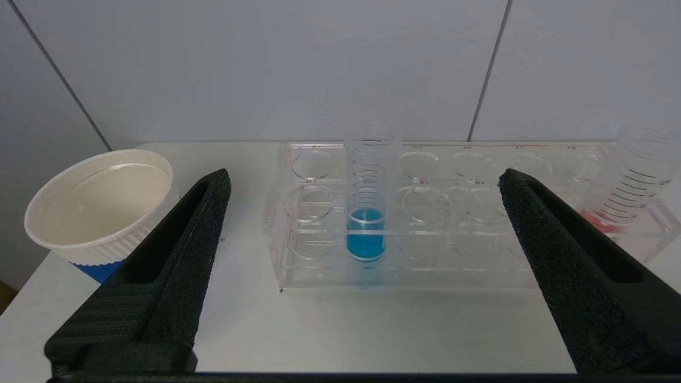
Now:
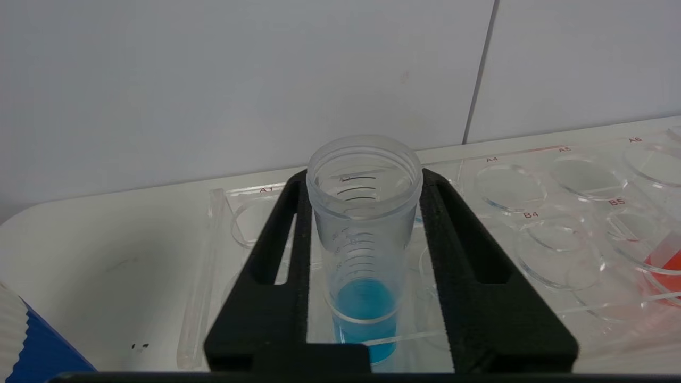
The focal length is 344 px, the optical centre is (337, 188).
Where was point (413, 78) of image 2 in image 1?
[431, 85]
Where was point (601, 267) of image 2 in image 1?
hidden
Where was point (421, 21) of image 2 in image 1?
[441, 44]
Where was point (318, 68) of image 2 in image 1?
[362, 69]
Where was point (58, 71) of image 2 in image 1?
[185, 51]
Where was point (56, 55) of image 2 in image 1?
[187, 41]
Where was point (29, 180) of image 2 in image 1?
[146, 124]
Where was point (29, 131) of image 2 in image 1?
[156, 90]
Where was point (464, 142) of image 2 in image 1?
[468, 140]
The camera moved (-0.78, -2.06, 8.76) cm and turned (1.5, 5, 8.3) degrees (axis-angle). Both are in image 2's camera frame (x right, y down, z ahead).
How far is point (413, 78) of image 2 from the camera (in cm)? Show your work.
Same point in image 1: (431, 85)
Lens distortion: small
Corrected for the turn = (431, 85) rotated by (-1.5, -5, -8.3) degrees = (384, 86)
Parallax in x = 384 - 413 = -29 px
Pixels from centre = 384 - 337 = 47 px
Depth = (focal length × move right - pixels from centre × move ahead) / parallax = (344 × (-0.78) - 47 × 8.76) / (-29) = (-268.32 - 411.72) / (-29) = -680.04 / (-29) = 23.4 cm
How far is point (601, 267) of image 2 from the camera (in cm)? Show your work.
Same point in image 1: hidden, so can't triangulate
Depth ≈ 20.1 cm
